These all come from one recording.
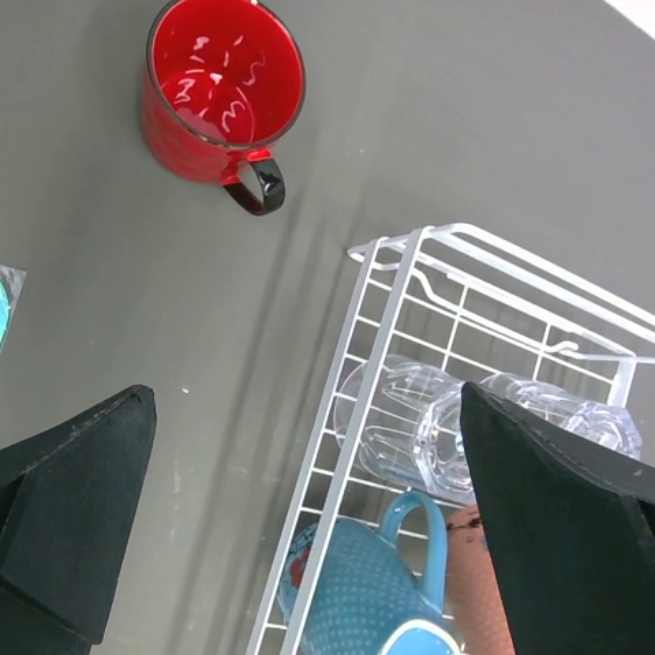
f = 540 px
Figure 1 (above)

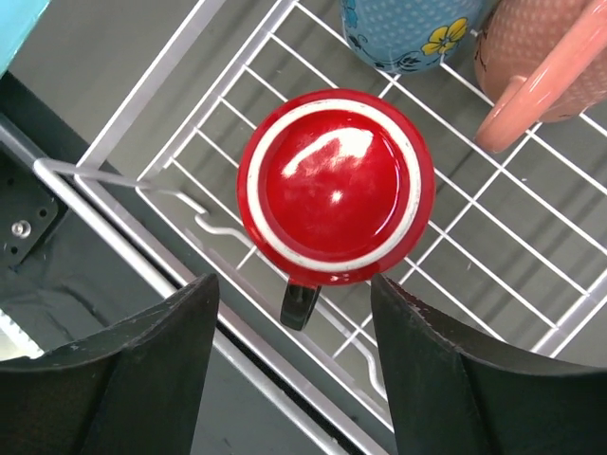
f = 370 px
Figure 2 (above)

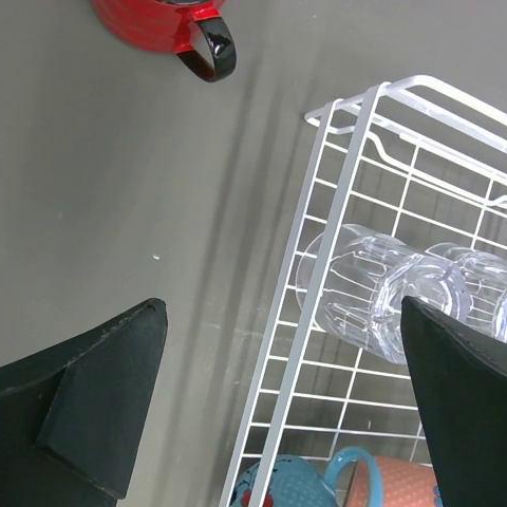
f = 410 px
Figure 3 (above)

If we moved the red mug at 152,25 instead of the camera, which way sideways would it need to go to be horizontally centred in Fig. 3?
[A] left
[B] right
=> B
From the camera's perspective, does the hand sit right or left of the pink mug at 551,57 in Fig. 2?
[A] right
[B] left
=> B
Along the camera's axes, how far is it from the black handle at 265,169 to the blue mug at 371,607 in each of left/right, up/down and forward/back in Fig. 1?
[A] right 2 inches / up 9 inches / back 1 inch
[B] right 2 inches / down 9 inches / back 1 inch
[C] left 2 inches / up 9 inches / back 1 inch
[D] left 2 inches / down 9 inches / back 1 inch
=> B
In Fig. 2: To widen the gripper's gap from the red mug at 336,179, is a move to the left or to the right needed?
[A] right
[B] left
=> B
